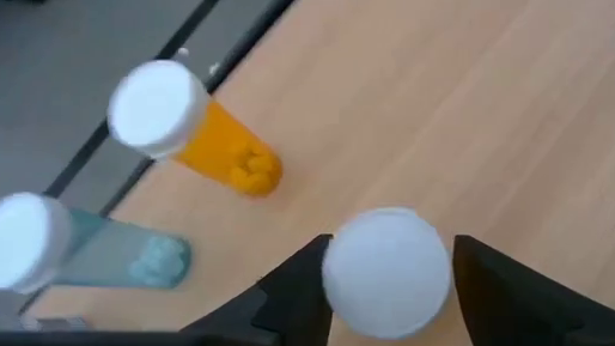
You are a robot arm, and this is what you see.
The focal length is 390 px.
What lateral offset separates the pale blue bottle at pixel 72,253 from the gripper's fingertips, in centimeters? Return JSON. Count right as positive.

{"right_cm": -9.1}

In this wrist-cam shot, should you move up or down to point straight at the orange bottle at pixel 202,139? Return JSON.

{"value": "up"}

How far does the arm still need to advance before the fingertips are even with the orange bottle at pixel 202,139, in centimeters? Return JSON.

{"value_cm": 1.4}

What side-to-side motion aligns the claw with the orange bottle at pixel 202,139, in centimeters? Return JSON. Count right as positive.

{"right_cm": -5.6}

